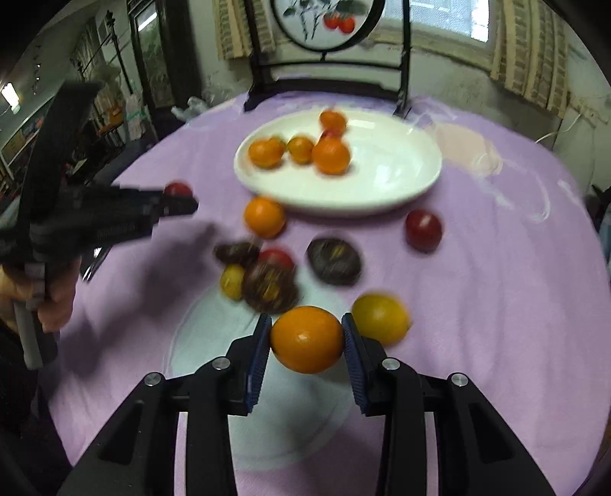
Someone wants to drag the red tomato located at (176, 188) to the orange located at (306, 338). Do they drag it right or left in the picture? -> right
If you use the red tomato located at (176, 188) as a reference, is the dark brown fruit located at (334, 259) on the left or the right in the photo? -> right
Toward the red tomato located at (176, 188): must the white plate located at (395, 164) shift left or right in the frame? -> left
To be placed on the orange located at (306, 338), does the white plate located at (395, 164) have to go down or up in the frame? -> down
Quick check: is the dark brown fruit located at (334, 259) narrow enough for fingers that open to 2 centimeters? Return a boolean. -> false
Toward the red tomato located at (176, 188) in the image: is the orange located at (306, 338) moved up or down? -> up
If the robot picked up the orange located at (306, 338) and carried it to the red tomato located at (176, 188), would that object end up farther from the camera or closer to it than where it started? -> farther
